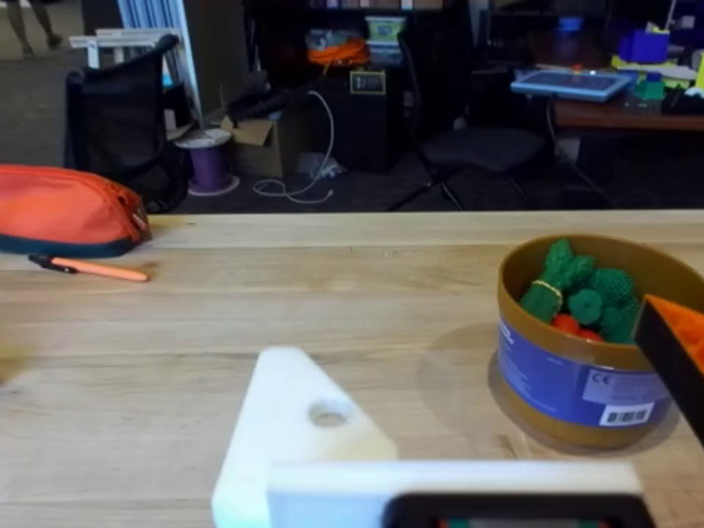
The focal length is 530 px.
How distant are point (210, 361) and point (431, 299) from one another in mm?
206

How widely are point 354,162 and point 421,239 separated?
274.1 cm

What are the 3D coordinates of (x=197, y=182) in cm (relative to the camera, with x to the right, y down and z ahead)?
(-88.3, -46.7, 316.0)

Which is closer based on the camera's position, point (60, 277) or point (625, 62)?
point (60, 277)

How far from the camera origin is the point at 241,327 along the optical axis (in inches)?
18.97

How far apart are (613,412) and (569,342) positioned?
0.195 ft

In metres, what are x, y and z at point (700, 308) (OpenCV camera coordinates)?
(0.229, 0.029, 0.334)

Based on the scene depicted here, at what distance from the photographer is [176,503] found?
33.2cm

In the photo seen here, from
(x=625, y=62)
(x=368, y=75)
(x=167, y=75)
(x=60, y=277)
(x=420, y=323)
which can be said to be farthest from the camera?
(x=167, y=75)

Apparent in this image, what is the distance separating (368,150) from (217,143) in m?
0.862

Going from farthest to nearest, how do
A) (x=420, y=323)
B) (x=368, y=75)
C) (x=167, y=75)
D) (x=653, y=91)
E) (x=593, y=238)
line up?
(x=167, y=75)
(x=368, y=75)
(x=653, y=91)
(x=420, y=323)
(x=593, y=238)

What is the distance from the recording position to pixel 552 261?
1.251 ft

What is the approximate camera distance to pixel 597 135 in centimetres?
150.1

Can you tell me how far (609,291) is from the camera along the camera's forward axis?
1.214 ft

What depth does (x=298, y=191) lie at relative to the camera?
3.067 m

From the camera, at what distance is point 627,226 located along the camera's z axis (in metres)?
0.614

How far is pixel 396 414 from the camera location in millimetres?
384

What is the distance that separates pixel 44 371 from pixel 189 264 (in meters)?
0.177

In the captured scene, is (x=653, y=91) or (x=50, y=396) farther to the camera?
(x=653, y=91)

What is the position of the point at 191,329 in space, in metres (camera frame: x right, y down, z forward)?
(-0.141, 0.058, 0.484)

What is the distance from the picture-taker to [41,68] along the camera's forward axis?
17.665 feet

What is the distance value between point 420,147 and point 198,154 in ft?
4.526

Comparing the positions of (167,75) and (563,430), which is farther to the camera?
(167,75)
